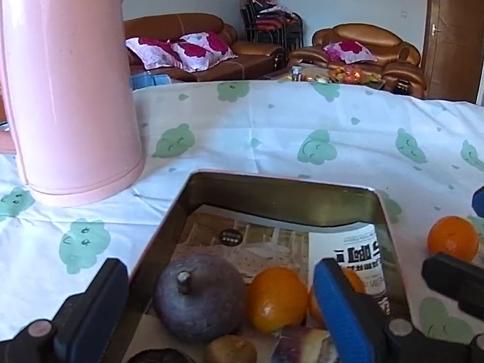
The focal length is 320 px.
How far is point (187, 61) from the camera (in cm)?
248.0
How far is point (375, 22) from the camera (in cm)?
344.8
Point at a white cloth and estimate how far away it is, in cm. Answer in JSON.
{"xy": [281, 131], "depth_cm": 39.6}
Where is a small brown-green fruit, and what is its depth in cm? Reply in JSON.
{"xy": [229, 356], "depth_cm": 14.0}
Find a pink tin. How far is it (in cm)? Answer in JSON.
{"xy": [271, 188], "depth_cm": 24.7}
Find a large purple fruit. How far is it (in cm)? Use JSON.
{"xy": [199, 296], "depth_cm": 14.9}
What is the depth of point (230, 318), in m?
0.15
